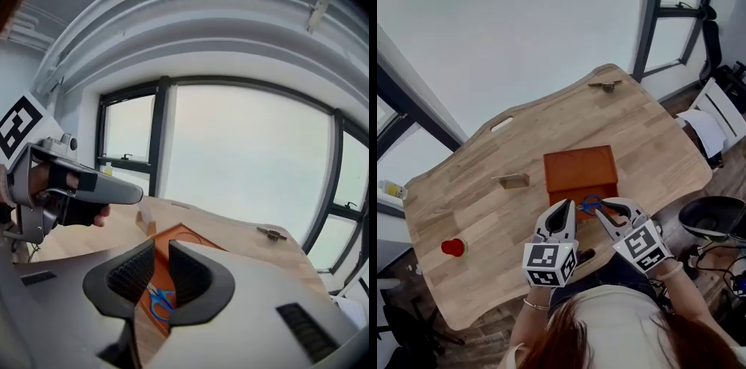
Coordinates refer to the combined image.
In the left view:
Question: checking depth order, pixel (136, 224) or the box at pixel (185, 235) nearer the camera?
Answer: the box at pixel (185, 235)

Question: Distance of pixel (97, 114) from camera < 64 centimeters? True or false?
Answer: false

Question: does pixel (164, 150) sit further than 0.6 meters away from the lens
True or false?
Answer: true

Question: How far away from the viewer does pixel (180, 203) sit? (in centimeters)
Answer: about 74.5 centimeters

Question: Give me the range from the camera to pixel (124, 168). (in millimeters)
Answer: about 1111 millimeters

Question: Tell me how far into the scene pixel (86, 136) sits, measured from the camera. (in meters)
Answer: about 0.960 meters

